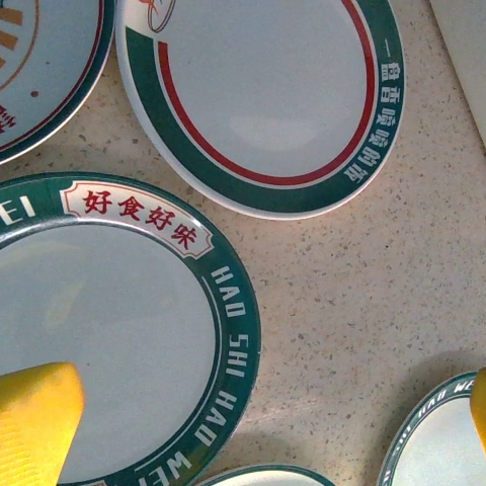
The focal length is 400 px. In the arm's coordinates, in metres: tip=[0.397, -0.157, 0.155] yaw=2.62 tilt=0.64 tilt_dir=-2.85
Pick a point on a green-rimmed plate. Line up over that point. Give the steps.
Green-rimmed plate: at (270, 101)
Spot straight below the gripper: (163, 300)
Error right in the picture ≈ 0.064 m
Error up in the picture ≈ 0.117 m
Picture right, in the arm's axes = (cos(yaw), sin(yaw)) = (cos(2.62), sin(2.62)) = (-0.867, 0.498)
Picture up, in the arm's axes = (-sin(yaw), cos(yaw)) = (-0.498, -0.867)
Move = error right × picture right + error up × picture up = 0.064 × (-0.867, 0.498) + 0.117 × (-0.498, -0.867) = (-0.114, -0.070) m
Goal = tip + move = (0.397, -0.157) + (-0.114, -0.070) = (0.283, -0.227) m
Distance to move = √((-0.114)² + (-0.070)²) = 0.134 m
Lined up to begin with (within 0.02 m)? 0.134 ≥ 0.02, so no
